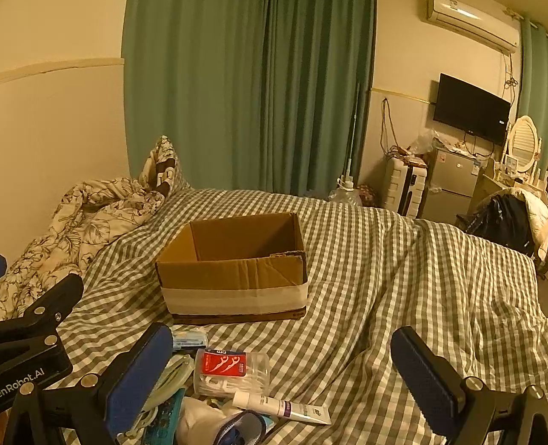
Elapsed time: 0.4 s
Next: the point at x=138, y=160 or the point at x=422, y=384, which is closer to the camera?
The point at x=422, y=384

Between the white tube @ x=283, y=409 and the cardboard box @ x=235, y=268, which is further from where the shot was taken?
The cardboard box

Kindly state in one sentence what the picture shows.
The picture shows robotic grippers positioned over a bed that holds an open box and several small household items.

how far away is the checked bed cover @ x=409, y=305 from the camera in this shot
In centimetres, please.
38.1 centimeters

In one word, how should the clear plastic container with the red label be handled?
Gently

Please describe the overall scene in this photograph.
The scene is a bedroom containing a bed with a checked cover, on which an open cardboard box and an assortment of small items rest. Green curtains hang behind the bed, and a dark screen and an air conditioner are mounted on the wall to the right. Parts of robotic grippers are visible along the lower edge of the view.

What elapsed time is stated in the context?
The stated elapsed time is 0.4 s.

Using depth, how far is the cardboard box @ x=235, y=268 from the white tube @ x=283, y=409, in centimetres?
19.0 centimeters

